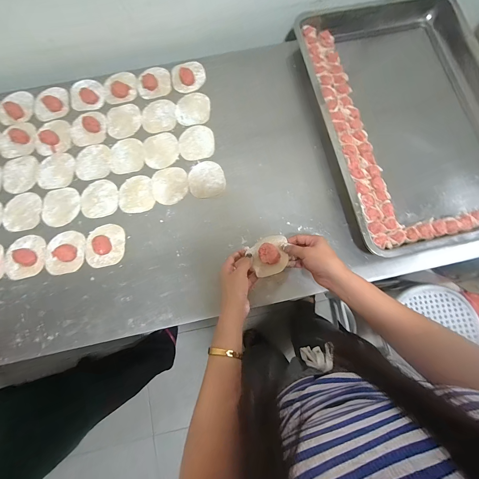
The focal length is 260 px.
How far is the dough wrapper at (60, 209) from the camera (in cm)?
55.4
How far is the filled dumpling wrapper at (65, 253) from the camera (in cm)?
52.4
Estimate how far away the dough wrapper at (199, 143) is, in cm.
58.5
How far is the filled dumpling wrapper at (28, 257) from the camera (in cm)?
52.5
